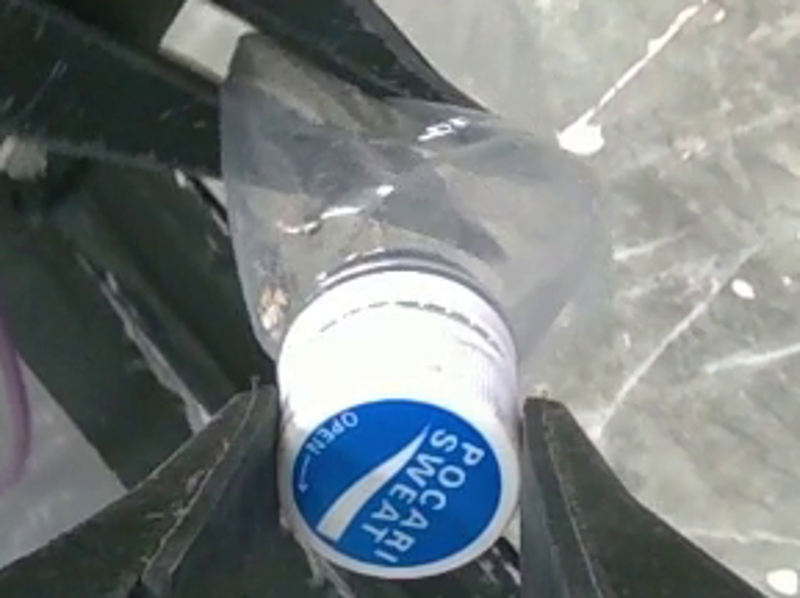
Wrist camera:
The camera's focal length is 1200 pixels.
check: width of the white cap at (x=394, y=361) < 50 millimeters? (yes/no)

Yes

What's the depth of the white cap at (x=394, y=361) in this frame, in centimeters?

13.1

